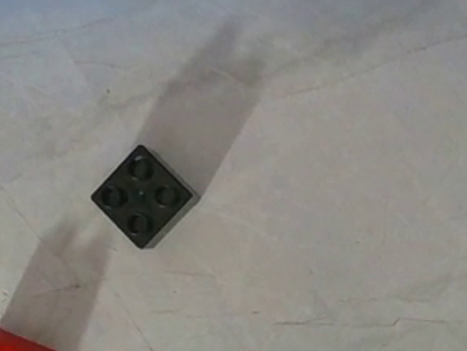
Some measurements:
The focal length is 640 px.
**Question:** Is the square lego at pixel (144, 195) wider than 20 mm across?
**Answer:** yes

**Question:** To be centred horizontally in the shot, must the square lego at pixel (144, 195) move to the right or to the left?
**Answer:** right

